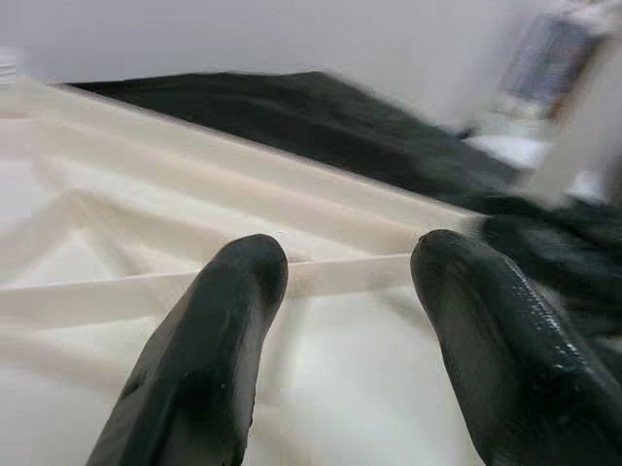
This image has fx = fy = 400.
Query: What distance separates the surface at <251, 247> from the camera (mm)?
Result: 90
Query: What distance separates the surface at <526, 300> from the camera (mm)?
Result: 64
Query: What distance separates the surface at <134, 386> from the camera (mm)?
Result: 60
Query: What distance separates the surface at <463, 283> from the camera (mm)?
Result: 74
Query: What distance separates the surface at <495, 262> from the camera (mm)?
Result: 74
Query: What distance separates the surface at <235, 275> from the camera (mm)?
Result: 74
